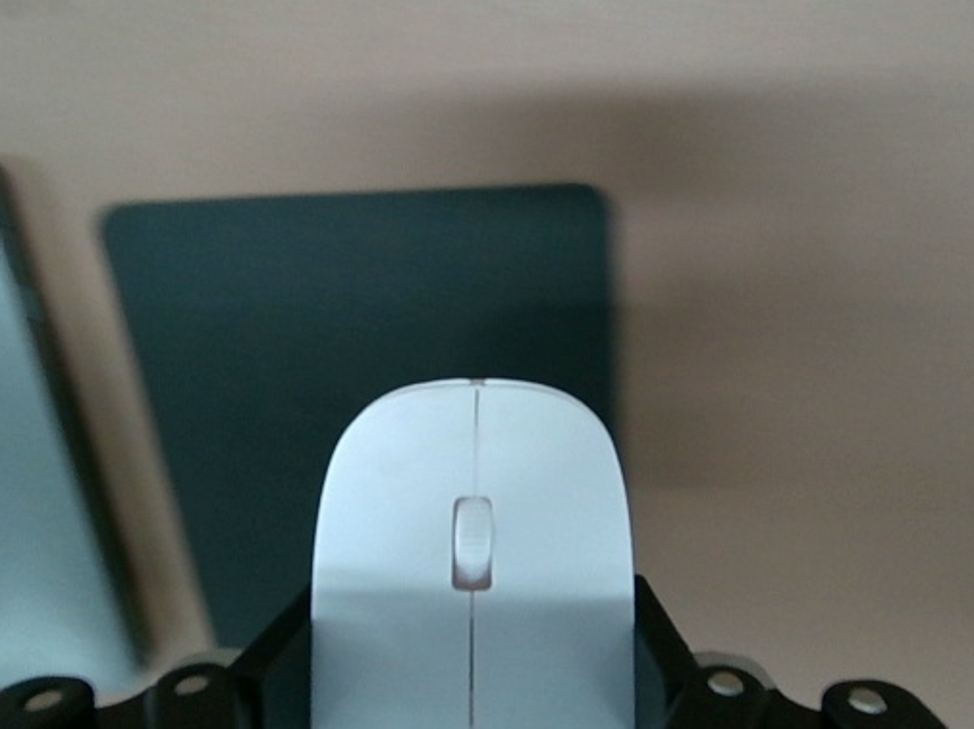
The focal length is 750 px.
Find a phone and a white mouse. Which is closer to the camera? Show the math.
Phone: at (16, 583), depth ≈ 28.2 cm
White mouse: at (471, 579), depth ≈ 14.0 cm
Depths: 14.0 < 28.2
Closer to the camera: white mouse
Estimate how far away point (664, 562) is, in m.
0.27
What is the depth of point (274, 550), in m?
0.28
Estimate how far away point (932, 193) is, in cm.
21.0
